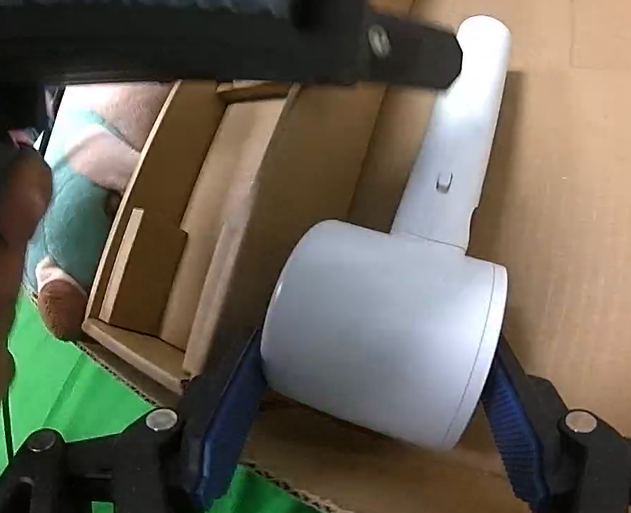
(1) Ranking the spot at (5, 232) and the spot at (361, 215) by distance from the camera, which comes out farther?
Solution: The spot at (361, 215)
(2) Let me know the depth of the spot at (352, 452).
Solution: 129 mm
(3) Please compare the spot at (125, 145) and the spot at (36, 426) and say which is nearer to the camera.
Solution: The spot at (125, 145)
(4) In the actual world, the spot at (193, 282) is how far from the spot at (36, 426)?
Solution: 191 mm
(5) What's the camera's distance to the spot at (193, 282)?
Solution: 180 mm
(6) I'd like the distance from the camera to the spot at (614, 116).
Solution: 134 mm
